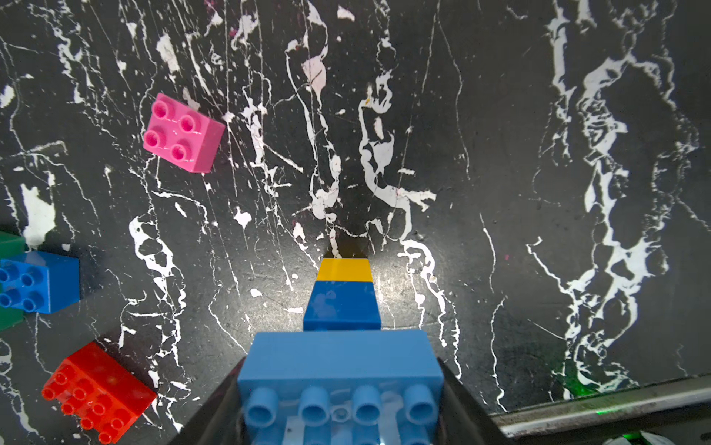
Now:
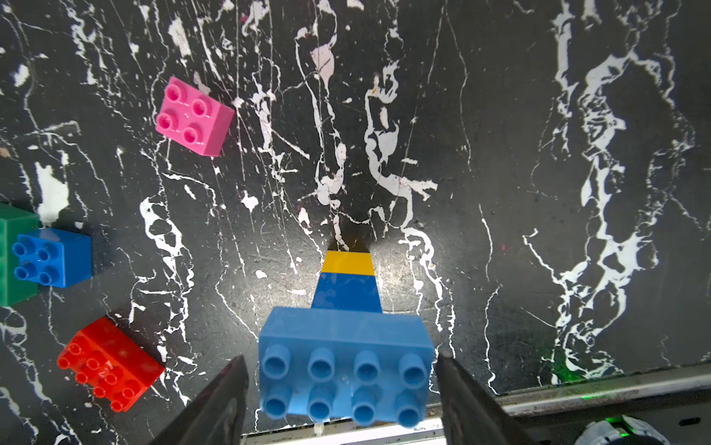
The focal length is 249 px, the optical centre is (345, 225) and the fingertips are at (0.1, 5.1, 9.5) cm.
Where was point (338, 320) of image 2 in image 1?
[333, 350]
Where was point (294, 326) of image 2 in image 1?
[282, 362]
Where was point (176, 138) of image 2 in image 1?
[164, 156]
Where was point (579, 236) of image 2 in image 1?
[585, 243]
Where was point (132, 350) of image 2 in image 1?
[122, 376]
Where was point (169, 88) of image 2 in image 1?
[156, 105]
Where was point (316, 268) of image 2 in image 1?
[313, 285]
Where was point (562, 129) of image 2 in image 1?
[562, 135]
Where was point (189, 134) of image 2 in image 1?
[177, 150]
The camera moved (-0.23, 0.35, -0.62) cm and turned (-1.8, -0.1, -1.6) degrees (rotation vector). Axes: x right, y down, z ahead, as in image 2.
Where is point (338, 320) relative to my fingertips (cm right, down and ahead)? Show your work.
In image 1: (333, 350)
Lens distortion: small, but non-square pixels can throw off triangulation
Depth ≈ 8.7 cm
Right of the camera ≈ -0.2 cm
Down from the camera ≈ 3.1 cm
Offset = (right, down, depth) - fingertips = (-0.2, 3.1, 8.7) - (0.1, 5.1, 9.5) = (-0.3, -2.0, -0.8) cm
If I closed now, would that point be between the fingertips? no
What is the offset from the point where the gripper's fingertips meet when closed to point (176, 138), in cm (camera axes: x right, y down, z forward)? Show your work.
In image 1: (164, 156)
Lens distortion: small, but non-square pixels can throw off triangulation
Depth ≈ 15.4 cm
Right of the camera ≈ -10.5 cm
Down from the camera ≈ -5.0 cm
Offset = (right, down, depth) - fingertips = (-10.5, -5.0, 15.4) - (0.1, 5.1, 9.5) = (-10.6, -10.1, 5.9) cm
If I closed now, would that point be between the fingertips? no
